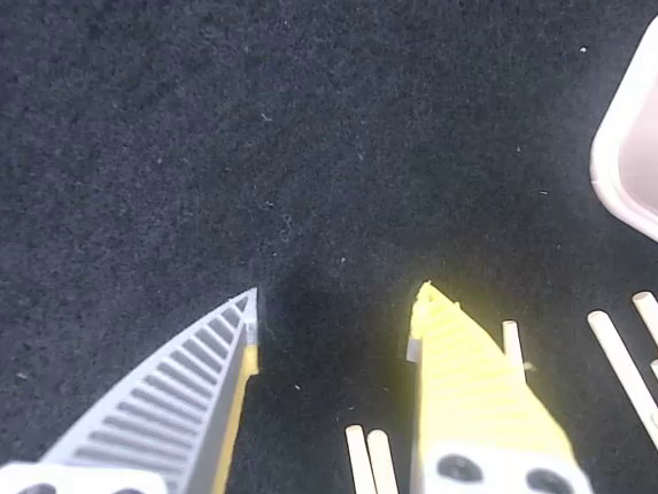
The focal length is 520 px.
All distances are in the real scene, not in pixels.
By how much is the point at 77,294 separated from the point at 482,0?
5.43 inches

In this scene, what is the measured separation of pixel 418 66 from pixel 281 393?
0.323 feet

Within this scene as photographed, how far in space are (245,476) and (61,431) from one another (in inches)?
1.88

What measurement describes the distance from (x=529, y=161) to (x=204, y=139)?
9.4cm

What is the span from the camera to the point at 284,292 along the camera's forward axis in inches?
5.55

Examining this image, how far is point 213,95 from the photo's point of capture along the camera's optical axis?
0.136 metres

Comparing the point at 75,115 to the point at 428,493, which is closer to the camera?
the point at 428,493

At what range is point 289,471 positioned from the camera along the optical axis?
5.60 inches

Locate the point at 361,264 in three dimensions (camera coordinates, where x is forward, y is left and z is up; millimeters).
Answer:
(145, -9, -5)

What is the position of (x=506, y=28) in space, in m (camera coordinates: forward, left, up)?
(0.153, -0.052, 0.064)

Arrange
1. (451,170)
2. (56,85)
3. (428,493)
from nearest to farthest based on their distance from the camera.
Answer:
(428,493), (56,85), (451,170)

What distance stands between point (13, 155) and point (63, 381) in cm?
5.7

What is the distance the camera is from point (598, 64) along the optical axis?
158 mm

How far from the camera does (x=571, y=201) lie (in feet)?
0.516

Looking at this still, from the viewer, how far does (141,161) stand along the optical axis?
133mm

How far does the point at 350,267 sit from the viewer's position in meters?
0.145

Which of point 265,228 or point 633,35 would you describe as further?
point 633,35

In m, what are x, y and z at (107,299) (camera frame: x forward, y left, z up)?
(0.132, 0.056, -0.013)

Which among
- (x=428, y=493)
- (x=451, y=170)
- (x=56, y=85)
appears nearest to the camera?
(x=428, y=493)

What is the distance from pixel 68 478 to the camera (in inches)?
2.70

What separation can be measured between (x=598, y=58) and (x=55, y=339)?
6.75 inches

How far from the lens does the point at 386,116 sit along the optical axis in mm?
146

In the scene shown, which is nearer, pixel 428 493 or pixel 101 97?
pixel 428 493
